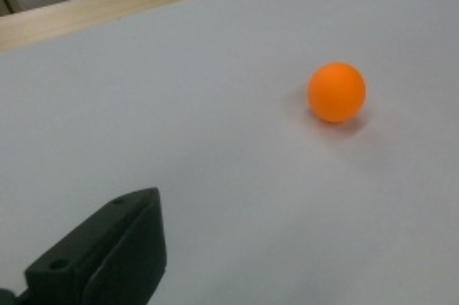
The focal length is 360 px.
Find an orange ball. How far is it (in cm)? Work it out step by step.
Location: (337, 85)
Endpoints: (336, 64), (336, 122)
Size in pixels = 122 - 64 = 58 px
Real size ≈ 3.8 cm
Depth = focal length · real size / size in pixels = 360 · 3.8 / 58 = 23.6 cm
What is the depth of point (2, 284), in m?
0.169
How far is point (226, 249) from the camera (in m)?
0.192
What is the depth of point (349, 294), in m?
0.182
